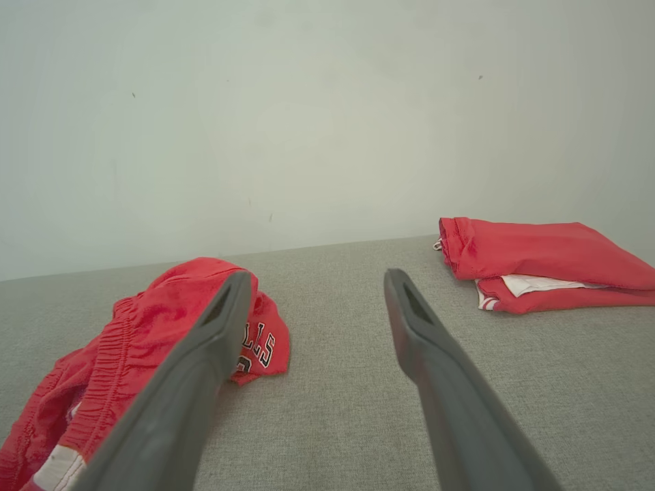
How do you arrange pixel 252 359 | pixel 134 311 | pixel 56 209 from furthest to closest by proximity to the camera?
1. pixel 56 209
2. pixel 252 359
3. pixel 134 311

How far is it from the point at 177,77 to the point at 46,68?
0.744ft

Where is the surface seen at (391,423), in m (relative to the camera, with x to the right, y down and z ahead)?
(0.046, 0.125, 0.224)

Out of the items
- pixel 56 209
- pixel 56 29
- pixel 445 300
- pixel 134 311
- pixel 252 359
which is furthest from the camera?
pixel 56 209

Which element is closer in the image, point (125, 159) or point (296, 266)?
point (296, 266)

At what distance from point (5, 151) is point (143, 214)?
272 millimetres

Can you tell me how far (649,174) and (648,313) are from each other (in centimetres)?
46.0

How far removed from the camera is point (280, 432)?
0.742 feet

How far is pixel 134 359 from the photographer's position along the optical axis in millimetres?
214

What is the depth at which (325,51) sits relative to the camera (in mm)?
542

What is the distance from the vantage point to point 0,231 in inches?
26.89

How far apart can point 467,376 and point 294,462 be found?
0.187 meters

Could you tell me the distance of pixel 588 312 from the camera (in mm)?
300

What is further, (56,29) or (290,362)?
(56,29)

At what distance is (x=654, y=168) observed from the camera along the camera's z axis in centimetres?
58.6

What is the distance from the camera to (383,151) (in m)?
0.598

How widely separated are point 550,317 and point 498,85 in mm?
419

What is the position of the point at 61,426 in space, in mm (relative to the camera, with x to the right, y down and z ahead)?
(-168, 114, 196)

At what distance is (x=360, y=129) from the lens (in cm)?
58.5

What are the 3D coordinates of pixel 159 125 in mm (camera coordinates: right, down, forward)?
(-292, -209, 591)

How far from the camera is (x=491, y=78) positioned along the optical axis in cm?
54.8

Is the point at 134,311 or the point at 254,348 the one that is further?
the point at 254,348

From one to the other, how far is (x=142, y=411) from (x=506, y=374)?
26.8 centimetres
